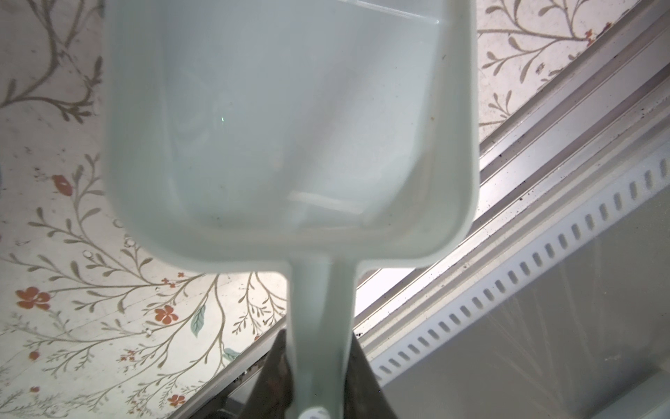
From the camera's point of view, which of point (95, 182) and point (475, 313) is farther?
point (475, 313)

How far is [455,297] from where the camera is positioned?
0.195m

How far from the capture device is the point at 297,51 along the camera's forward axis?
9.3cm

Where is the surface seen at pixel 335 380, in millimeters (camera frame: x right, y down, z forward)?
(6, 49, 72)

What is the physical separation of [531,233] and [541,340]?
0.135 m

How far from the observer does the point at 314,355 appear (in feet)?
0.233

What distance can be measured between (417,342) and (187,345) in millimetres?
193

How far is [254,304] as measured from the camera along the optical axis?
0.174m

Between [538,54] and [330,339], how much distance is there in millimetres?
177

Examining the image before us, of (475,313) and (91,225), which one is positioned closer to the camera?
(91,225)

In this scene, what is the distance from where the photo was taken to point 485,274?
0.620ft

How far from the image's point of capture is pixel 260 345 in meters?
0.191

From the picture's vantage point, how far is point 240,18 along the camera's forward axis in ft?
0.289

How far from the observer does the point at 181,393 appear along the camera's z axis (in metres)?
0.202

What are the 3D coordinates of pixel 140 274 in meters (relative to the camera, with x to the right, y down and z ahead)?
(-0.113, 0.040, 0.153)

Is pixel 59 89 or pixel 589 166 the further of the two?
pixel 589 166

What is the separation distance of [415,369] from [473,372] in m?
0.070

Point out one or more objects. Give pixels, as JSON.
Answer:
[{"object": "dustpan", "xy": [283, 126]}]
